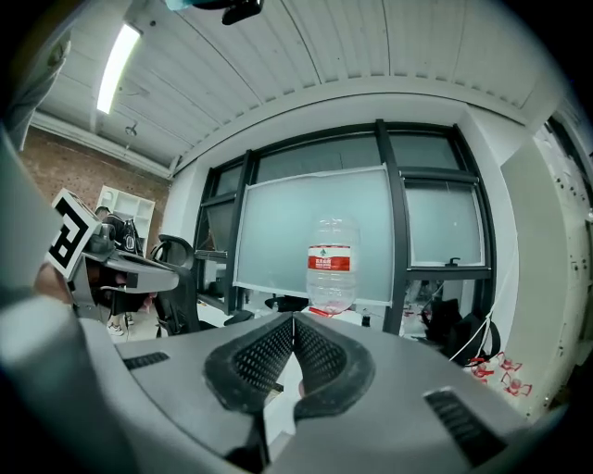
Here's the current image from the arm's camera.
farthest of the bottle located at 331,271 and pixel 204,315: Pixel 204,315.
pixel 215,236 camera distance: 1.85m.
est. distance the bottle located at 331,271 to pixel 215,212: 2.02m.
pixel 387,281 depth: 0.96m.
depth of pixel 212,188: 2.04m.
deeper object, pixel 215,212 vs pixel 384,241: Pixel 215,212.
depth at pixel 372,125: 1.14m.
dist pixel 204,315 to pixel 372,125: 2.77m.
